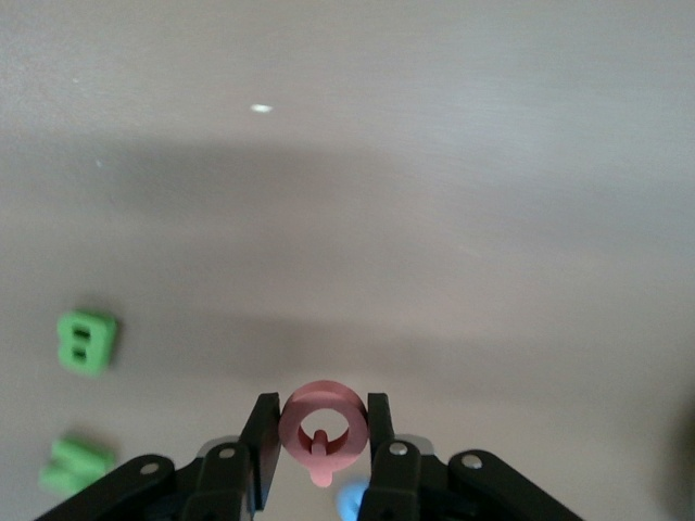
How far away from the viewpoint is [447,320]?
0.716ft

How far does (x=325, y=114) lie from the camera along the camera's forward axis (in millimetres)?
191

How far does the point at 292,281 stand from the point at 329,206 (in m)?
0.042

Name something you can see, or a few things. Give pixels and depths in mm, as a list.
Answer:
- pink-red round capital [323, 398]: 150 mm

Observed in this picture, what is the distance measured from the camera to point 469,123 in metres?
0.193

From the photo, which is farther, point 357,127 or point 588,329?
point 588,329

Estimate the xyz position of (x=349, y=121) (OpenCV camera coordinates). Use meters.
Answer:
(0.000, -0.065, 0.192)

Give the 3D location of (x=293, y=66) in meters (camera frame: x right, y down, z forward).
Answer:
(-0.025, -0.087, 0.186)

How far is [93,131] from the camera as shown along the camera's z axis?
0.193 m

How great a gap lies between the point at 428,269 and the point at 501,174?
5.7cm

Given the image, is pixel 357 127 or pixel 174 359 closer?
pixel 357 127

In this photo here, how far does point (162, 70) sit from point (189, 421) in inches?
7.14

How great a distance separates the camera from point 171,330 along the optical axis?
8.61 inches

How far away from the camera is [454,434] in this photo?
236 mm

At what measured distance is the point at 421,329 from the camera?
21.9cm

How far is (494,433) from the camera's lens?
0.236 m

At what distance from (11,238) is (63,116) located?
0.221ft
